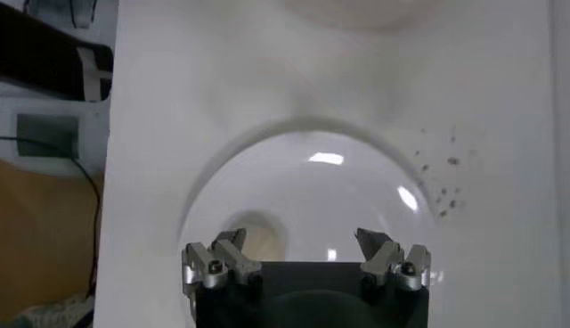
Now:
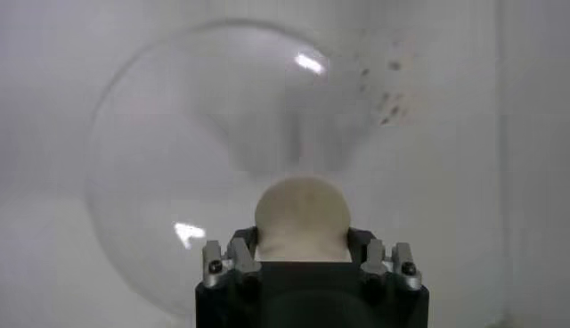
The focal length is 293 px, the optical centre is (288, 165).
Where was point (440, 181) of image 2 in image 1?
[495, 273]
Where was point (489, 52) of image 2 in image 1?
[544, 151]
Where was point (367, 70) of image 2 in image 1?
[426, 167]
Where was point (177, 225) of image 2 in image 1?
hidden
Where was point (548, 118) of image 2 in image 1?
out of view
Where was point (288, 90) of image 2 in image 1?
[354, 185]
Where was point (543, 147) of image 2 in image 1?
out of view
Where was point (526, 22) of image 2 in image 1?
out of view
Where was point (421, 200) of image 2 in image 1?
[476, 292]
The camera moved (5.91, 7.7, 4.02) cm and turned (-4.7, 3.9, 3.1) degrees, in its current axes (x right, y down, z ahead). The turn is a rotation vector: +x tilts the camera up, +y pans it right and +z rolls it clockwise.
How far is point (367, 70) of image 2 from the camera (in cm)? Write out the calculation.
In image 1: (426, 167)
Lens distortion: small
Without the rotation = (426, 167) rotated by (4.7, -3.9, -3.1) degrees = (402, 136)
Disparity in y = 136 − 70 = 66 px
Pixels from centre = 136 − 165 = -29 px
Depth = (focal length × move down − pixels from centre × move ahead) / disparity = (293 × 7.7 − (-29) × 4.02) / 66 = (2256.1 − (-116.58)) / 66 = 2372.68 / 66 = 35.9 cm
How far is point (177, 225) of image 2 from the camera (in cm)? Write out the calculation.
In image 1: hidden, so can't triangulate
Depth by eye ≈ 32.3 cm
